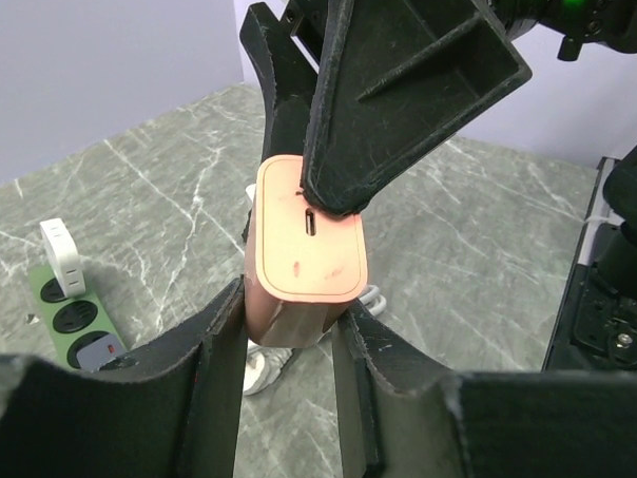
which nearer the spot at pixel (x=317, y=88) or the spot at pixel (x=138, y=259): the spot at pixel (x=317, y=88)
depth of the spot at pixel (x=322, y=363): 352 millimetres
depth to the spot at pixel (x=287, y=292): 98 millimetres
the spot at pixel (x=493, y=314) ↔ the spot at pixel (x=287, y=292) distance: 345 millimetres
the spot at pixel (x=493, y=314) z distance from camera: 391 millimetres
